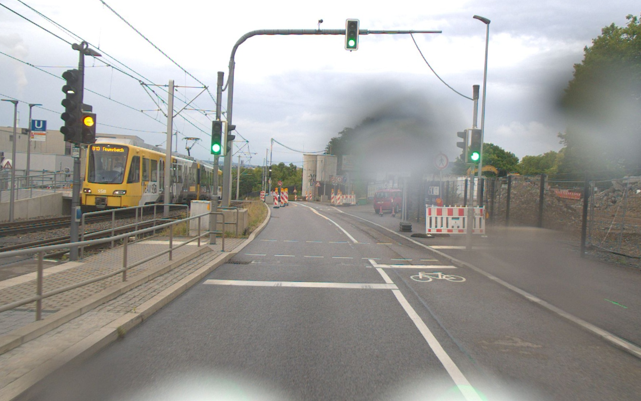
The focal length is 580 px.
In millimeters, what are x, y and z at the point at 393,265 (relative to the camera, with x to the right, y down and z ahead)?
(1581, 1335, 12519)

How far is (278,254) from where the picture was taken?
46.4ft

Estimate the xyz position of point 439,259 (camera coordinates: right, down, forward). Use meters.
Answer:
(2.81, 1.33, 13.69)

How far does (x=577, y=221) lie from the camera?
2370 cm

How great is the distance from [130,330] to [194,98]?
29.3 metres

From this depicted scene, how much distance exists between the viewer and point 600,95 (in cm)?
7022

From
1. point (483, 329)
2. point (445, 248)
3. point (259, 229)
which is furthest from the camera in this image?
point (259, 229)

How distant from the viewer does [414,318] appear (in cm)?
722

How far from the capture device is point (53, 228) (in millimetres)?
21528

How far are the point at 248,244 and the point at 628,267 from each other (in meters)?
9.38

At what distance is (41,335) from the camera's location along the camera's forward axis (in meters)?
5.48

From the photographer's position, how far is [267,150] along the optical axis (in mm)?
78019

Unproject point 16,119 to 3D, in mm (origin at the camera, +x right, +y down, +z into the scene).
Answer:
(-12182, -3098, 23540)

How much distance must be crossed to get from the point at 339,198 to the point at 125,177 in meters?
31.9

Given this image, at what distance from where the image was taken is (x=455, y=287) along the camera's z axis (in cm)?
943

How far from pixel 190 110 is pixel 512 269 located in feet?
86.0

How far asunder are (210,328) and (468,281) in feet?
17.1

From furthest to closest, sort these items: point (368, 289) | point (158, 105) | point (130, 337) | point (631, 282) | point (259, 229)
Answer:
point (158, 105) → point (259, 229) → point (631, 282) → point (368, 289) → point (130, 337)

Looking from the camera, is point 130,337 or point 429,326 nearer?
point 130,337

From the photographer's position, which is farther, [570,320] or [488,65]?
[488,65]

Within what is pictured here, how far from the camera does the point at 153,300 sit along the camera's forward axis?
739 centimetres

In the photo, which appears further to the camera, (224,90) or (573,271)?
(224,90)

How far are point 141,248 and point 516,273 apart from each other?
346 inches
